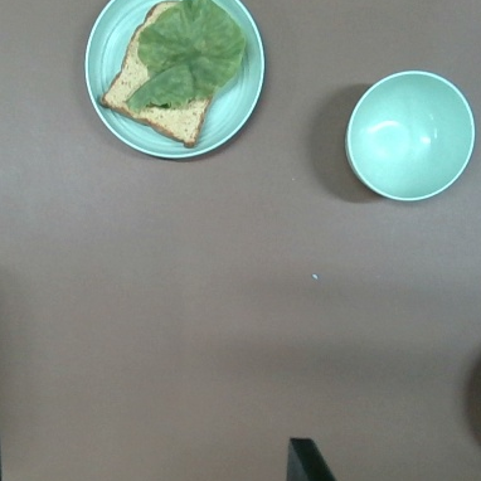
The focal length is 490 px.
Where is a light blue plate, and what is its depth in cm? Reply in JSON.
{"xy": [122, 16], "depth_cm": 54.9}
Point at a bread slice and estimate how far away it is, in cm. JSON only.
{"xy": [180, 124], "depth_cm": 54.7}
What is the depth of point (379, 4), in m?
0.551
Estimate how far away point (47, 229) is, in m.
0.585
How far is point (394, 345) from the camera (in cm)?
59.5
